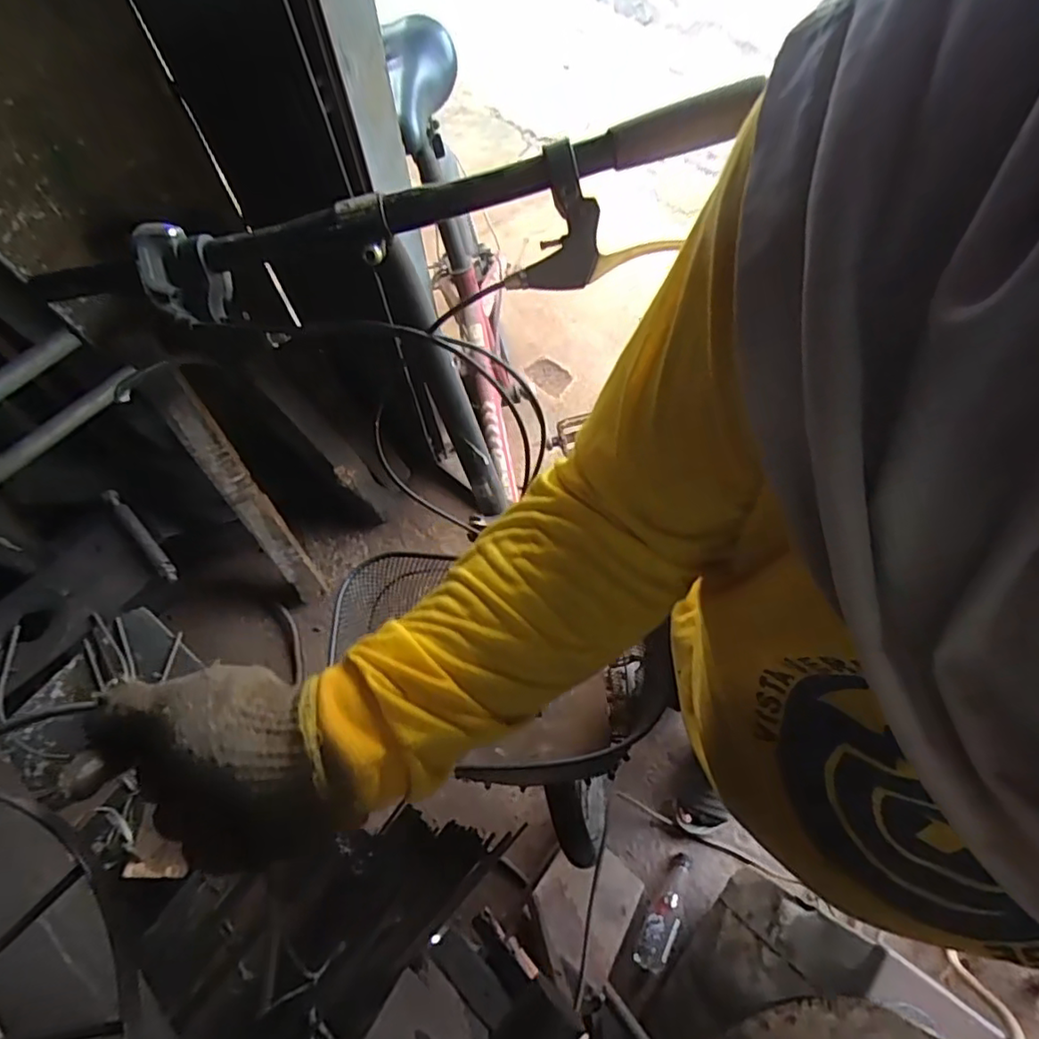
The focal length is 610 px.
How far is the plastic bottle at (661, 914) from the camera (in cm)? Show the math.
Edge pixels: (686, 854), (644, 971)
True span ≈ 22.9 cm
Span in the image = √((686 - 644)² + (971 - 854)²) = 124 px
Depth = focal length × true span / span in the image = 610 × 22.9 / 124 = 112.7 cm
